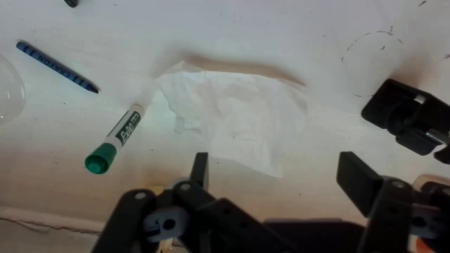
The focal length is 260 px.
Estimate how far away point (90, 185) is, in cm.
36.4
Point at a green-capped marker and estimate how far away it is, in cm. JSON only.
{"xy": [119, 137], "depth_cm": 24.4}
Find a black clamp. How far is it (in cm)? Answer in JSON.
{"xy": [404, 112], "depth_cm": 29.4}
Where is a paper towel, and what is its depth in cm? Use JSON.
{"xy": [239, 116], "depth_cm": 32.9}
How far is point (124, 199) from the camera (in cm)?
10.9
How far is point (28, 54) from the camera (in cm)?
26.9
